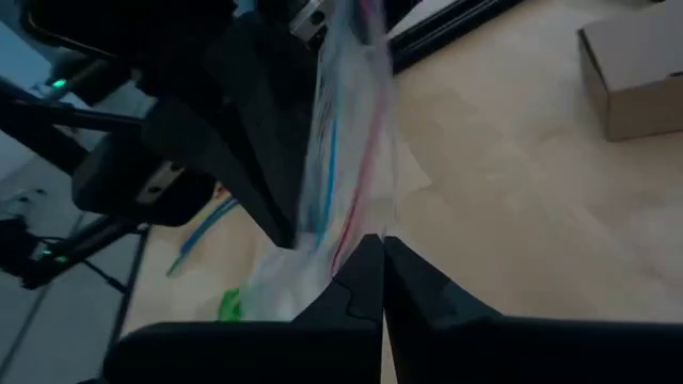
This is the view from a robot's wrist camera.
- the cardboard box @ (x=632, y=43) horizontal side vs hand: right
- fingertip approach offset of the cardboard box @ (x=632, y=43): 21 cm
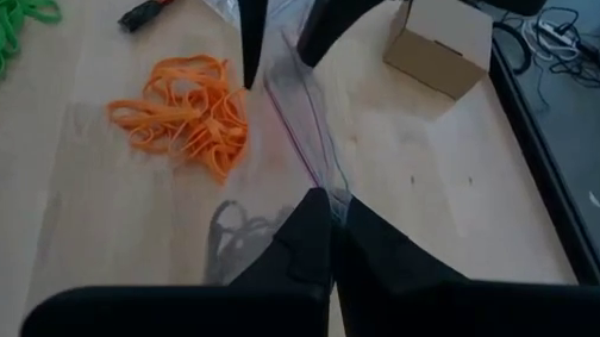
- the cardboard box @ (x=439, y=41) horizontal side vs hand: right
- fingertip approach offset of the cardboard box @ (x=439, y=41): 33 cm
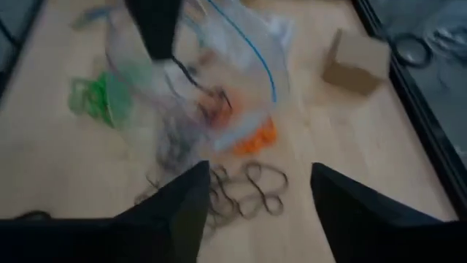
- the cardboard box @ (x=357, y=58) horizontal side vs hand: right
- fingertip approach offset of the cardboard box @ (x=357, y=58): 37 cm
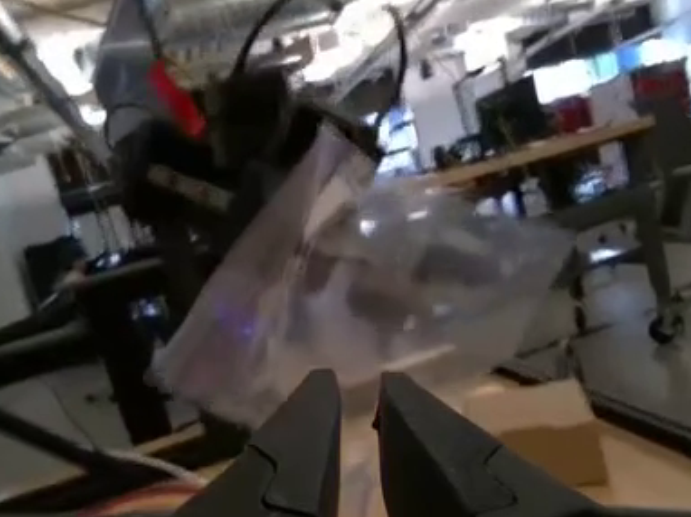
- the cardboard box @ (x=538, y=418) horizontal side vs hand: right
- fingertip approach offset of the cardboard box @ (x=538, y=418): 33 cm
